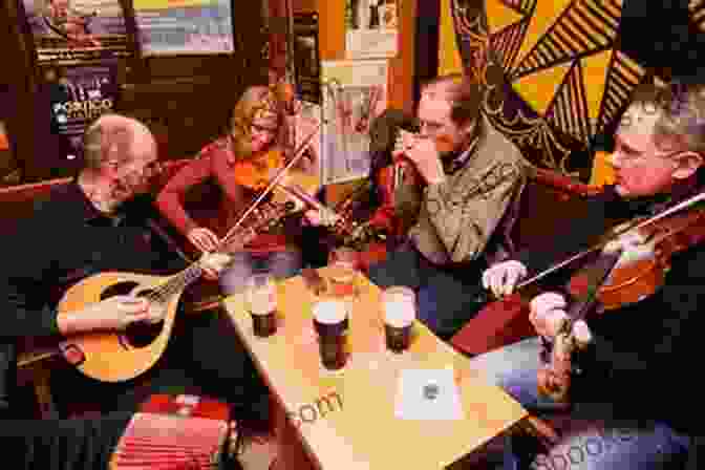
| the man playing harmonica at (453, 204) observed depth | 1.8 m. |
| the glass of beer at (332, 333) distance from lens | 1.3 m. |
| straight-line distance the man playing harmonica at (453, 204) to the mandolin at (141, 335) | 1.0 m. |
